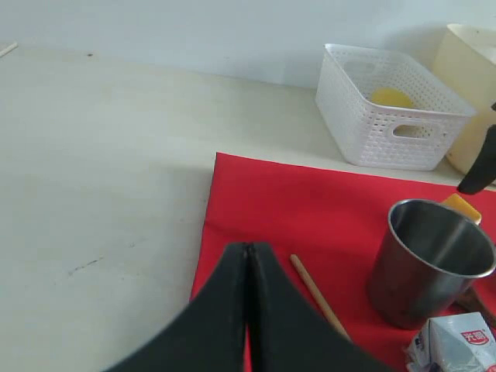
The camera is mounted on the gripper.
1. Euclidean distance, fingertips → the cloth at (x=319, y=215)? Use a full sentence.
The cloth lies roughly 27.9 centimetres from the fingertips.
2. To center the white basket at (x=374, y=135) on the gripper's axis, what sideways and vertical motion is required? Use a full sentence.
To center the white basket at (x=374, y=135) on the tool axis, the gripper moves 15.2 centimetres right and 5.1 centimetres down.
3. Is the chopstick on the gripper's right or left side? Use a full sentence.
Compared with the jaws, the chopstick is off to the right.
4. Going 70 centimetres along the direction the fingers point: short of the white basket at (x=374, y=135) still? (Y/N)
N
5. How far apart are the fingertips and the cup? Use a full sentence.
The cup is located 25.5 centimetres from the end effector's fingertips.
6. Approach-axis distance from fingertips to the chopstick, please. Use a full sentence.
Measured along the approach axis, the fingertips are short of the chopstick by 17.8 centimetres.
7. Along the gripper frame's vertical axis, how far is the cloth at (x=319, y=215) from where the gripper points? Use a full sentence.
For the arm to point straight at the cloth at (x=319, y=215), its up/down shift in the gripper's frame is 10.9 centimetres down.
